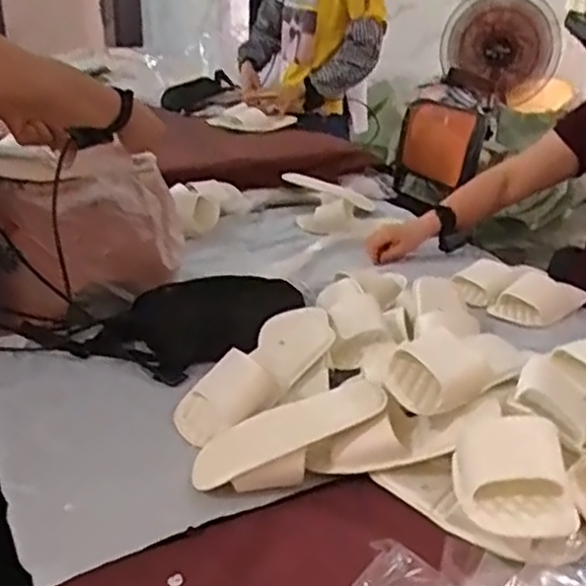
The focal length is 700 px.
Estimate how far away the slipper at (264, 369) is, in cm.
92.0
